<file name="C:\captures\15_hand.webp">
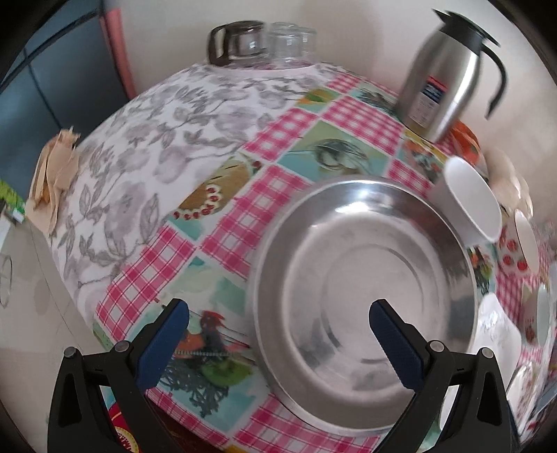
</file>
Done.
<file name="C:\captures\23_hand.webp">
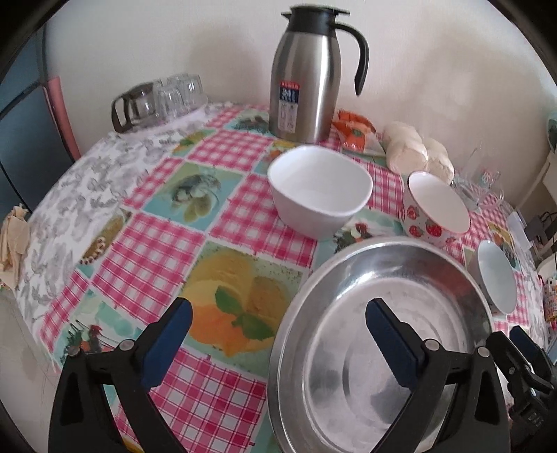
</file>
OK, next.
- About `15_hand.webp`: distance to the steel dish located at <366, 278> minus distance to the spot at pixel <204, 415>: 6.3 centimetres
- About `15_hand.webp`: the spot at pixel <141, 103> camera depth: 29.8 centimetres
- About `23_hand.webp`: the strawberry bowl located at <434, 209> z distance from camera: 25.9 centimetres
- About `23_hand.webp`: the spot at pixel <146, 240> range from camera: 23.1 centimetres
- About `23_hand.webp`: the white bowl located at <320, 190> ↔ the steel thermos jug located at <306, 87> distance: 17.9 centimetres
